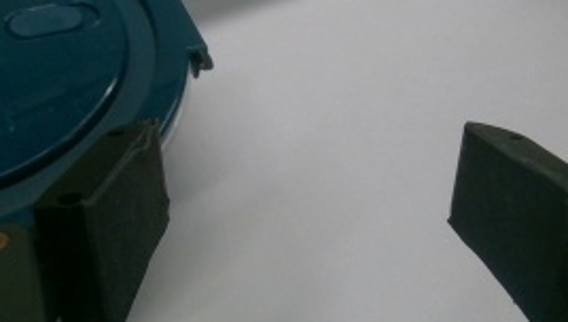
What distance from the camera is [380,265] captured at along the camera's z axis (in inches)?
7.71

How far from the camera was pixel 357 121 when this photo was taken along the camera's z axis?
237 millimetres

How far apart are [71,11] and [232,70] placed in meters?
0.094

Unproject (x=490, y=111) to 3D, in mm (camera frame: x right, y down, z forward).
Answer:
(116, -28, 259)

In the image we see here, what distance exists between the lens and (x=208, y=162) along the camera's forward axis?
8.18 inches

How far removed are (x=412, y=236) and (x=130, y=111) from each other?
0.133 metres

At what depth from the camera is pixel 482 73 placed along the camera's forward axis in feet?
0.902

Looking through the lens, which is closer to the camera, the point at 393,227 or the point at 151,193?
the point at 151,193

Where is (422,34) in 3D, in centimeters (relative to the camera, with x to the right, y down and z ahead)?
(8.5, -7.8, 28.4)

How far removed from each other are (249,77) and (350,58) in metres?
0.062

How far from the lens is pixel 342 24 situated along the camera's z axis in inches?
10.85

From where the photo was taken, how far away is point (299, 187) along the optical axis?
0.688 ft

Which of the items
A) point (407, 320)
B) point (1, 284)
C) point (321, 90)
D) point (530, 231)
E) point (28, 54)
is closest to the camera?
point (1, 284)

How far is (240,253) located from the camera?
0.188m

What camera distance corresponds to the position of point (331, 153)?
0.223m

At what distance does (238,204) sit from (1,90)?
9.9 centimetres

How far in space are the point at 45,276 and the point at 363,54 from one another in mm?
226

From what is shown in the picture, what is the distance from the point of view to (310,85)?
0.245 meters

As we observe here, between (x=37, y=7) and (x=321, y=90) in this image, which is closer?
(x=37, y=7)

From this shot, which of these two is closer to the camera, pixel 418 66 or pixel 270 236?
pixel 270 236

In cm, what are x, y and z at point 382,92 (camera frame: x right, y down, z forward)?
(5.4, -3.8, 25.1)

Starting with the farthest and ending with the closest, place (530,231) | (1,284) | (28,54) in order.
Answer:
1. (28,54)
2. (530,231)
3. (1,284)

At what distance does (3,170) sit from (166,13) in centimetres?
8.0
